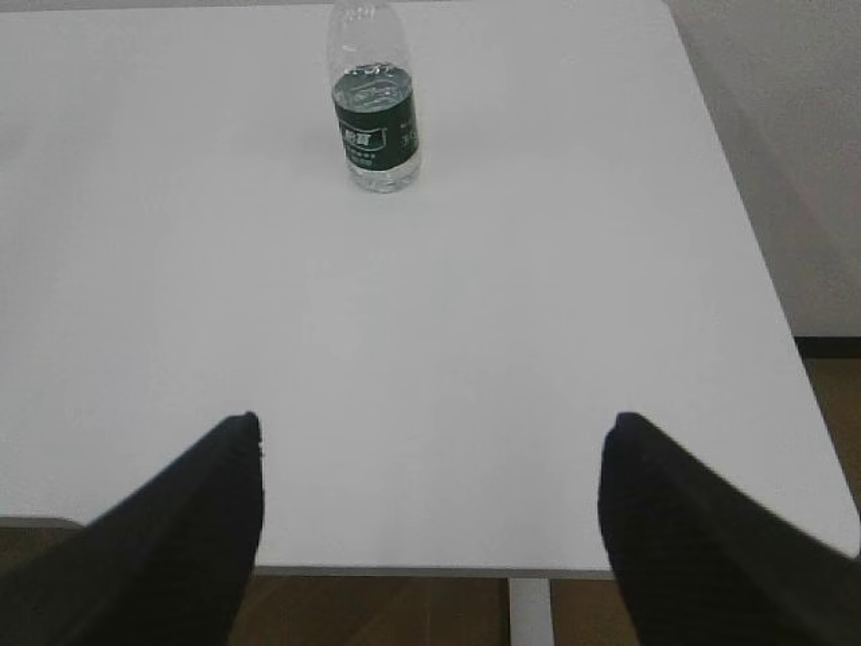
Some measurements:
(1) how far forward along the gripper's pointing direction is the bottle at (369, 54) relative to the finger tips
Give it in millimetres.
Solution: 366 millimetres
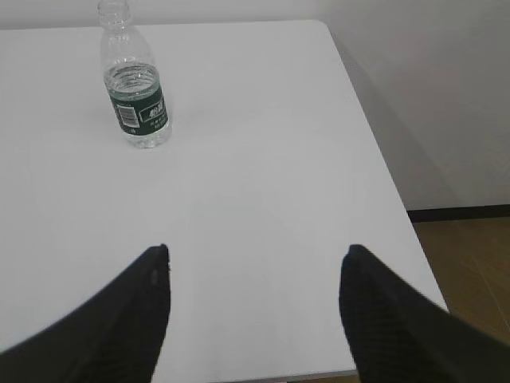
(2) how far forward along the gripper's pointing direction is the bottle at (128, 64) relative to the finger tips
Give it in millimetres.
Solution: 332 millimetres
